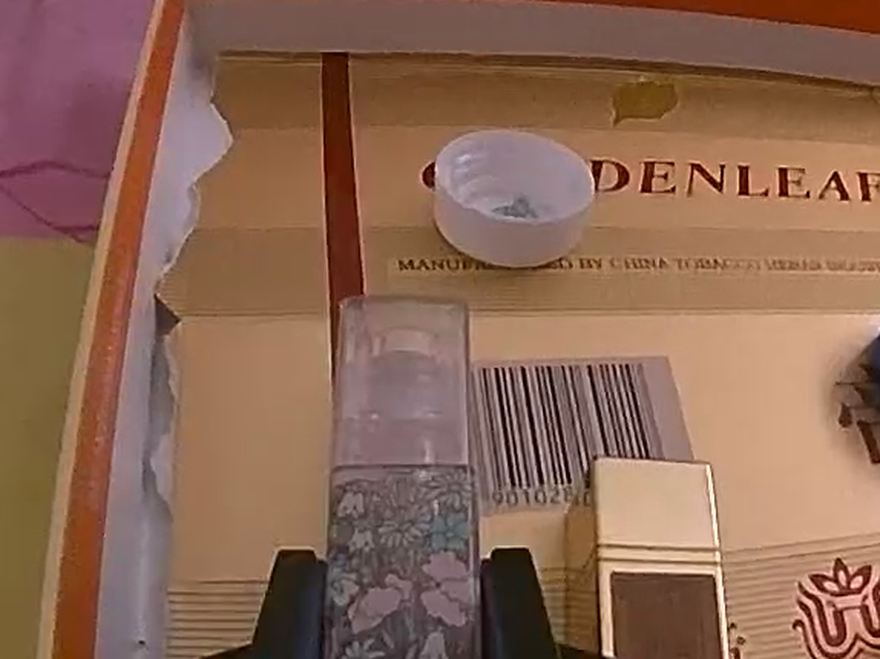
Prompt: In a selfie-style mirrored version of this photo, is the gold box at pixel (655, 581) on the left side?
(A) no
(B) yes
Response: (B) yes

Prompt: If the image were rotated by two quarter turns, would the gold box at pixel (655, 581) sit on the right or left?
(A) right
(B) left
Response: (B) left

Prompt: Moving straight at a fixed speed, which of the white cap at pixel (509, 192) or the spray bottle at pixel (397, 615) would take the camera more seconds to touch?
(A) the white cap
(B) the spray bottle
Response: (A) the white cap

